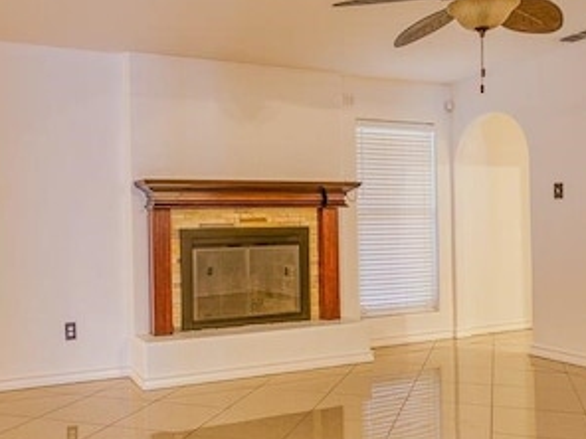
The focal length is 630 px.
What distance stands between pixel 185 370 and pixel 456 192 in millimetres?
3327

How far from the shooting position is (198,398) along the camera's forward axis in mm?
4116

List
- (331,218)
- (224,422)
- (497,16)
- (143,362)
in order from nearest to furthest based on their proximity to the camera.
(497,16), (224,422), (143,362), (331,218)

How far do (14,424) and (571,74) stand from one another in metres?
4.73

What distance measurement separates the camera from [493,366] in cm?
500

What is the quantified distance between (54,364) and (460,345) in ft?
11.8

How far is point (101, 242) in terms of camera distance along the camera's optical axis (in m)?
4.72

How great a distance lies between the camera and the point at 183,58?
4.94 meters

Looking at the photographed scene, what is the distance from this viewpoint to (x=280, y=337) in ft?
15.8

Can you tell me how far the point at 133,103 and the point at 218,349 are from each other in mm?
1948

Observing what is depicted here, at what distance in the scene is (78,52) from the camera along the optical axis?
469 centimetres

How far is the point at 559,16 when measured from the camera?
3135 millimetres

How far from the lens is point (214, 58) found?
5.01 m

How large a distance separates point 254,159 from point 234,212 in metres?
0.53

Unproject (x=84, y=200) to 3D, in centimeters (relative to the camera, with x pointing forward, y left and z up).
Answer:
(467, 157, 14)

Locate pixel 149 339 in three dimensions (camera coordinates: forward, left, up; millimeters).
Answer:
(4460, 1035, -864)

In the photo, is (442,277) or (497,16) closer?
(497,16)

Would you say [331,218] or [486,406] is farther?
[331,218]

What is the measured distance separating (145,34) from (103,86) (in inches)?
25.0

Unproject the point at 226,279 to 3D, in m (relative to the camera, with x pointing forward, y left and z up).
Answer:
(4.94, 0.53, -0.48)

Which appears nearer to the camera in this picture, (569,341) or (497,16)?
(497,16)

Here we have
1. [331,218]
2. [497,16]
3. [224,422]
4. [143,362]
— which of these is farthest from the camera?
[331,218]

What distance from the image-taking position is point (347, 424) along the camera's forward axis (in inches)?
140
